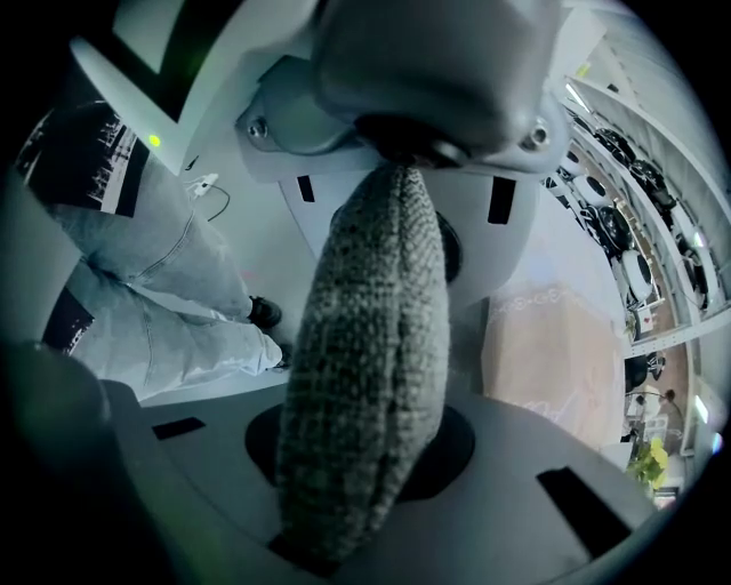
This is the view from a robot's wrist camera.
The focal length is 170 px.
Query: How far is pixel column 215, row 201 from me, looking through this camera?
Result: 91.2 centimetres
Query: How far is pixel column 237, row 190 from me, looking through this camera?
Result: 97.3 centimetres
Query: Report the point-to-point distance between pixel column 215, row 201 and pixel column 237, row 190.
Result: 17.7 centimetres
